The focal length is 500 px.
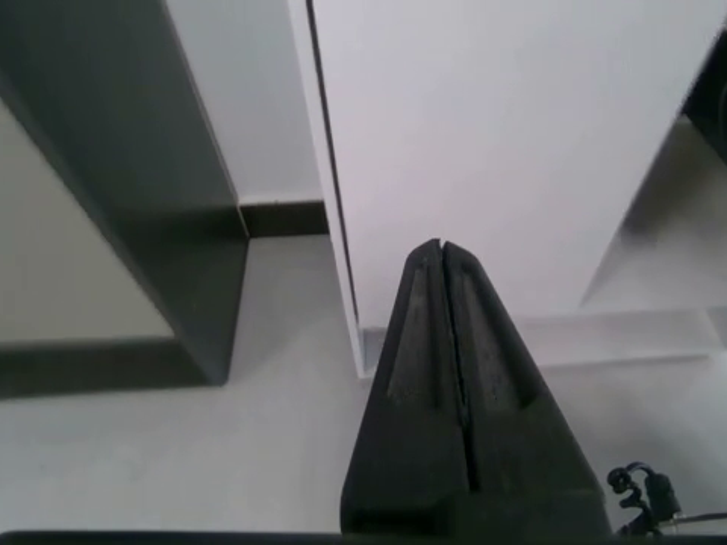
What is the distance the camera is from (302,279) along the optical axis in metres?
0.593

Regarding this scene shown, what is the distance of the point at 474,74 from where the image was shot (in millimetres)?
230

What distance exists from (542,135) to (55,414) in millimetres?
518

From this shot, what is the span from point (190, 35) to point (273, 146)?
0.130 metres

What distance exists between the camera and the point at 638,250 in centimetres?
43.8

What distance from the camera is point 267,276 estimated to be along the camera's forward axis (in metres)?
0.599

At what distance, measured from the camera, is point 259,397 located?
504 mm

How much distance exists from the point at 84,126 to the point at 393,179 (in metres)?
0.179

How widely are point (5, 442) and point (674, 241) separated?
0.664 meters

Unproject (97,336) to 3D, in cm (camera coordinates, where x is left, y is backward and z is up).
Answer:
(21.6, -41.9, -5.3)

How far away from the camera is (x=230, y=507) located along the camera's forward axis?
441 millimetres

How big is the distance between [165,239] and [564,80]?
30.5 centimetres

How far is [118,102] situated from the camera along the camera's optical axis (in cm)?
33.4

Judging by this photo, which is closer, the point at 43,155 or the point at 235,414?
the point at 43,155

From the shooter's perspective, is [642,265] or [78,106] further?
[642,265]

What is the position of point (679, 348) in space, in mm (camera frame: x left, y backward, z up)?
(-321, -475, -78)

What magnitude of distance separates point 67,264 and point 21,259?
0.027m

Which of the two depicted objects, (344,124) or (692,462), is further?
(692,462)

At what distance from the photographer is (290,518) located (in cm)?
43.1

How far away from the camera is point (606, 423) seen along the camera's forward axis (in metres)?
0.460

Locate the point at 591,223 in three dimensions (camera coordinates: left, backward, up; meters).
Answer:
(-0.151, -0.316, 0.033)
